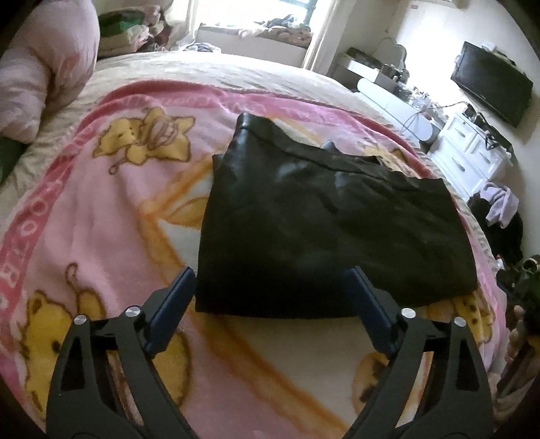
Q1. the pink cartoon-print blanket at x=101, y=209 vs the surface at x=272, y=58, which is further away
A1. the surface at x=272, y=58

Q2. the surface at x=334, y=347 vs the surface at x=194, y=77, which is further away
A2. the surface at x=194, y=77

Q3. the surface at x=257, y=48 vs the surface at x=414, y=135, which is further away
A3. the surface at x=257, y=48

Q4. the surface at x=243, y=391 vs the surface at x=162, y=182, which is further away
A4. the surface at x=162, y=182

